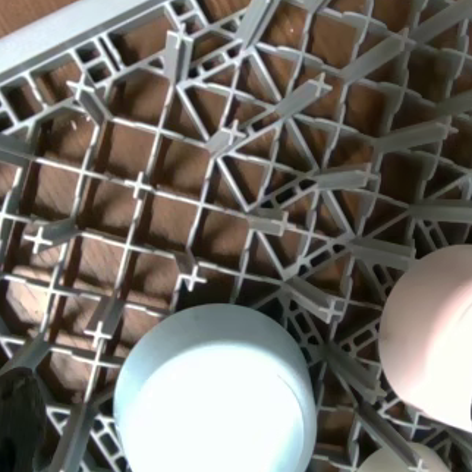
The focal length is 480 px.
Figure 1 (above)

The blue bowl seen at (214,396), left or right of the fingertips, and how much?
17 millimeters to the left
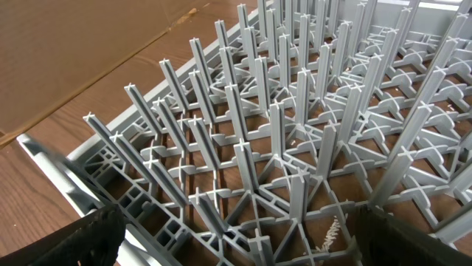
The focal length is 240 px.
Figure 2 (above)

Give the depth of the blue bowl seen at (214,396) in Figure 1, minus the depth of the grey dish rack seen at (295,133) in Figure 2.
-42 millimeters
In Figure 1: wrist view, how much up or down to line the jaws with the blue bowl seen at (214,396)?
118 millimeters down
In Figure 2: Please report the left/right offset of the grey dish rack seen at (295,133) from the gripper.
69 millimeters to the right
